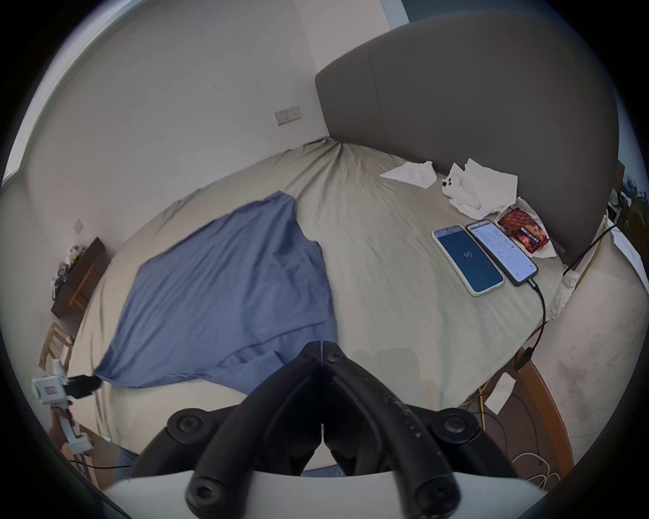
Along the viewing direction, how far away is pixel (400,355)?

20 centimetres

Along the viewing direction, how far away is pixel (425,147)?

49 centimetres

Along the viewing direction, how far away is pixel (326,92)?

88 centimetres

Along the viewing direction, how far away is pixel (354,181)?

56 centimetres

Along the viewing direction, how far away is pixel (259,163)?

113 centimetres

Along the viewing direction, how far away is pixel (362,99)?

63 centimetres

